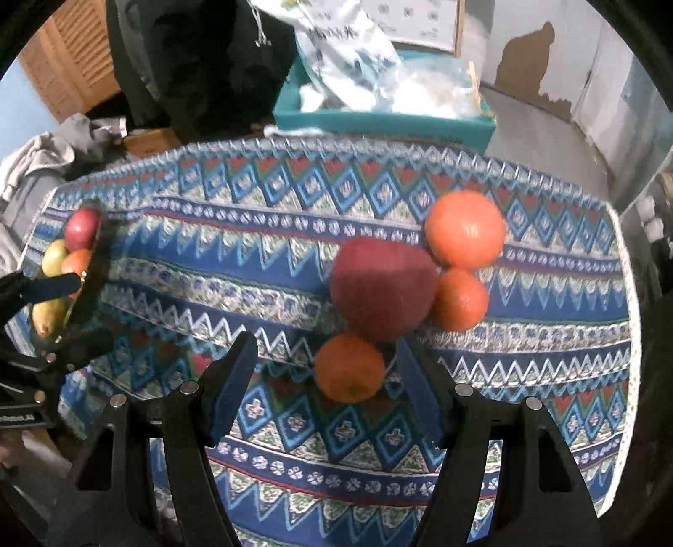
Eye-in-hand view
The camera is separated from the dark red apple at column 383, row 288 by 5.7 inches.
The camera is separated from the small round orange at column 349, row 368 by 5.8 inches.
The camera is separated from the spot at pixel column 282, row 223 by 9.3 inches.
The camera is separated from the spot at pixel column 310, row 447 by 6.2 inches.
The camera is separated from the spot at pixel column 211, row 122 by 24.7 inches.
